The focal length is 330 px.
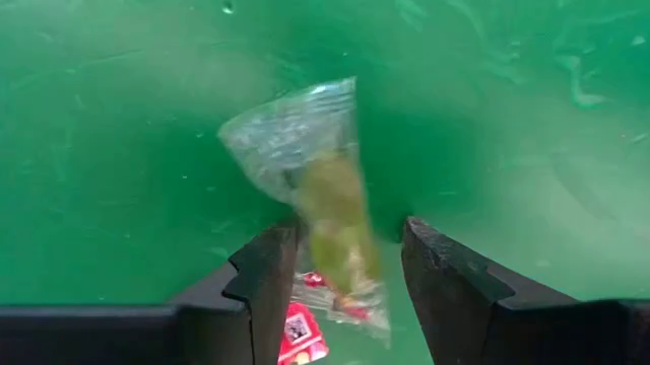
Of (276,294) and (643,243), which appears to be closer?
(276,294)

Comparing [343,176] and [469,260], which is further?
[343,176]

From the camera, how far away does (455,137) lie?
0.094 meters

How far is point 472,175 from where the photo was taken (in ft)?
0.320

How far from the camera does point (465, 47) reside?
0.281 ft

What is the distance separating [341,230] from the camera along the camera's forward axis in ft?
0.334

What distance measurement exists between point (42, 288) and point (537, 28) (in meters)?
0.167

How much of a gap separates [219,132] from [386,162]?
48 mm

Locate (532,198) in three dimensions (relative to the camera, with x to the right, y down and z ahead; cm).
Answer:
(6.3, 0.5, 9.9)

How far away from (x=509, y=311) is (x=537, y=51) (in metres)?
0.069

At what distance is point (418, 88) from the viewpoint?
0.089m

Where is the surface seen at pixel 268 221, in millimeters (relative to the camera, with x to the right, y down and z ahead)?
(-17, 13, 102)

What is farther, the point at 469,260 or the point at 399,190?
the point at 399,190

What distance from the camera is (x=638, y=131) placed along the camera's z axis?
0.093 m

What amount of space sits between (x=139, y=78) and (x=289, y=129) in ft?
0.136

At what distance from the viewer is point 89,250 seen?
0.104m

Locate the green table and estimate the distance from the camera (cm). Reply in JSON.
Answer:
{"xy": [102, 152], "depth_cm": 9.3}

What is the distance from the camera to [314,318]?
11.5 centimetres

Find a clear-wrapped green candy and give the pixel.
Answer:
(330, 219)
